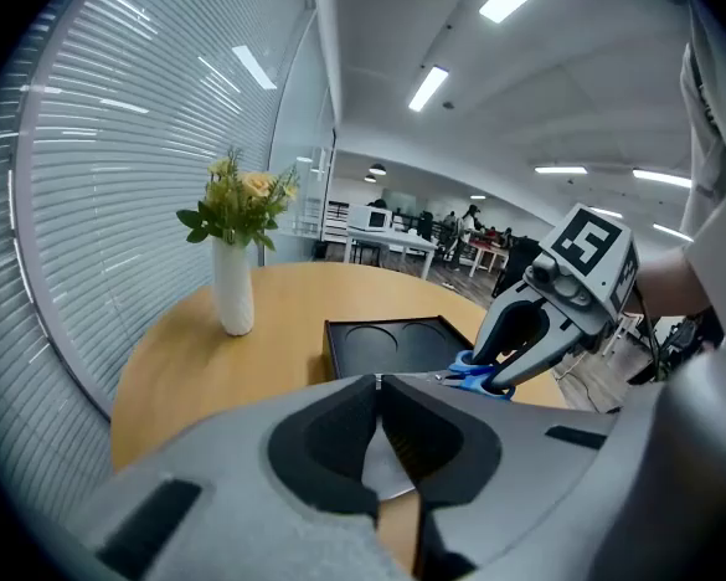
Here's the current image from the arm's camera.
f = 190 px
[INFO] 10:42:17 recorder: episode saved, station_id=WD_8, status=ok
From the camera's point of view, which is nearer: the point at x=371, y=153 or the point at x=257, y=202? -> The point at x=257, y=202.
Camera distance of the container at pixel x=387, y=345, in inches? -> About 11.7 in.
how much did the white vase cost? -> can't tell from a photo
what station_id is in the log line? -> WD_8
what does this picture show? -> A wide-angle view from a gripper over a round wooden table with flowers in a vase and a black tray, while another gripper works at the right in a large lit room.
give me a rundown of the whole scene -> A round wooden table holds a white vase of flowers and a black tray-like box, with a gripper in the foreground and a second one at the right holding something blue. There's a glass wall with blinds on the left. Behind is an open office-like room with tables, people and ceiling lights.
